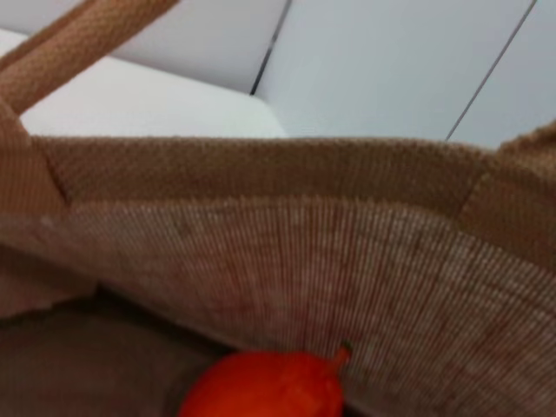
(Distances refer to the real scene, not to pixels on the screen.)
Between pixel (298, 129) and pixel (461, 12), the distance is 0.278 metres.
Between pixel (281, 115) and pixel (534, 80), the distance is 0.402 metres.
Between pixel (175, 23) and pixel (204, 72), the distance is 0.082 metres.
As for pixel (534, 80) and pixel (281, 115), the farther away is pixel (281, 115).
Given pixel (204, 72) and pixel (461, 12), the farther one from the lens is pixel (204, 72).
